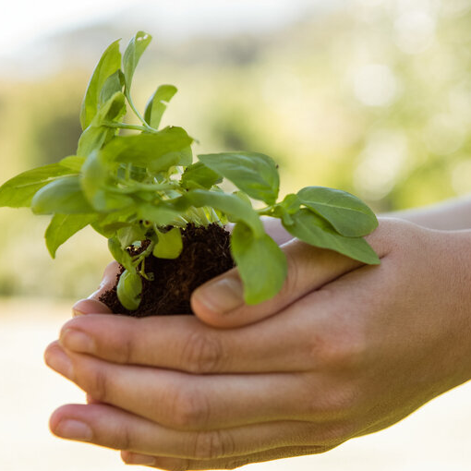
Tell me the distance from the viewpoint to the point at (392, 268). I need it in centimeters. Looks like 32.3 cm.
At what distance from the camera does the green leaf at (329, 236) appear? I need it in centimeters. About 30.3 cm from the camera.
camera to the young seedling distance pls
I need it in centimeters. 31.9 cm or so.
What is the distance between the young seedling at (174, 189) and the dark soil clump at (179, 273), measured point to point? I need it in centimeters. The distance is about 2.8 cm.
distance the point at (281, 425) and the green leaf at (329, 236)
I need it in centimeters. That's roughly 6.6 cm.
What's the camera depth reading for the dark soil clump? I need it in centimeters. The camera is 32.5 cm from the dark soil clump.
Give me the depth of the point at (344, 366). I need it in centimeters. Somewhere near 31.1 cm.
How far does the camera sit from the point at (295, 400)? I need it in centimeters. I'd say 31.3 cm.
